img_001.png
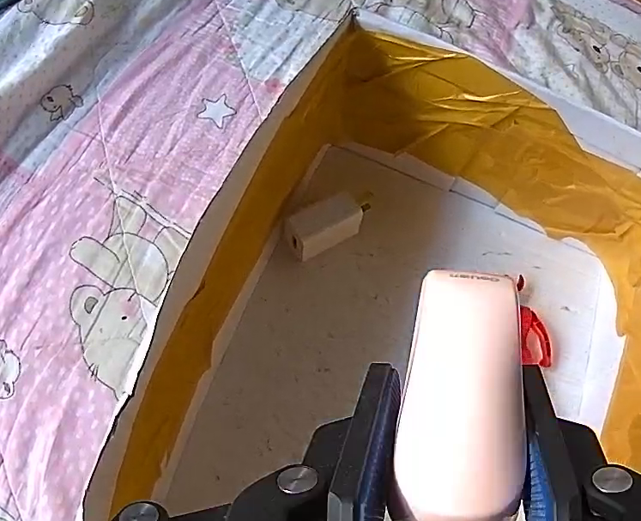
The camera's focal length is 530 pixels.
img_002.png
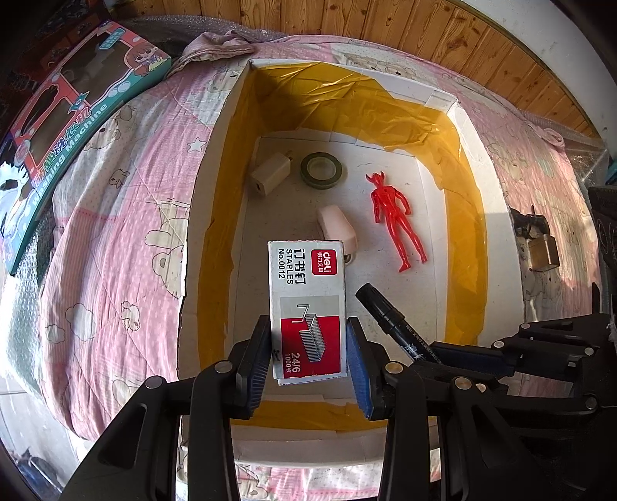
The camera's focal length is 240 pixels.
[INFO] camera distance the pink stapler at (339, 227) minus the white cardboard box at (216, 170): 5 cm
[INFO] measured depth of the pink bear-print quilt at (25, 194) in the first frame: 33 cm
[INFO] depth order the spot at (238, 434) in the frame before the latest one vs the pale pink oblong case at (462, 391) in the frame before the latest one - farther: The spot at (238, 434) in the frame before the latest one
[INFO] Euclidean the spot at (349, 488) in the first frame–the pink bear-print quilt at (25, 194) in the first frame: 34 cm
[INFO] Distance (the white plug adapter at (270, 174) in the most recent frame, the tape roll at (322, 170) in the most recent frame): 6 cm
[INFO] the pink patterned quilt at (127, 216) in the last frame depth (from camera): 23 cm
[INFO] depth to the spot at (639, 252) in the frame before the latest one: 28 cm
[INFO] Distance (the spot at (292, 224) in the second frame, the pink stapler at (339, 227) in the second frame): 6 cm
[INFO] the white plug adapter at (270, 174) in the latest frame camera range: 23 cm
